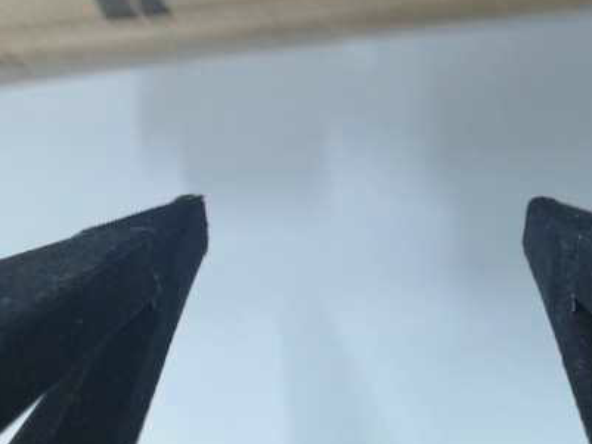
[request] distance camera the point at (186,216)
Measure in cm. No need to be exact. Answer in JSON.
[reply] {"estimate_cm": 15}
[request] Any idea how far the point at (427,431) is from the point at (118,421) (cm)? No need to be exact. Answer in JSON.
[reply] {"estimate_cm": 17}
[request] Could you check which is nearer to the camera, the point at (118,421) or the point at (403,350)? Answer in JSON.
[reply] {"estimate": "point at (118,421)"}
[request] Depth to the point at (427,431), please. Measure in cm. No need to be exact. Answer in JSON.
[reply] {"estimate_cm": 28}
